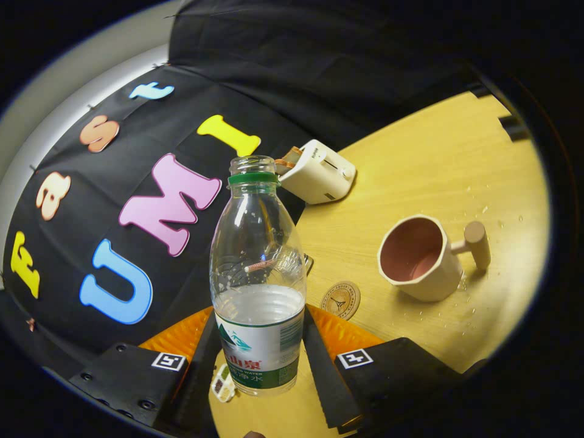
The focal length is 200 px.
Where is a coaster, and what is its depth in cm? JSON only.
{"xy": [340, 302], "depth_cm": 31.3}
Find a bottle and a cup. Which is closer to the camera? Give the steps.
Bottle: pixel (256, 256), depth ≈ 10.0 cm
Cup: pixel (418, 263), depth ≈ 19.8 cm
Depths: 10.0 < 19.8
Closer to the camera: bottle
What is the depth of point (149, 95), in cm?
74.2
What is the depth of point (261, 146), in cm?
86.7
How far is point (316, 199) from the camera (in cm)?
59.0
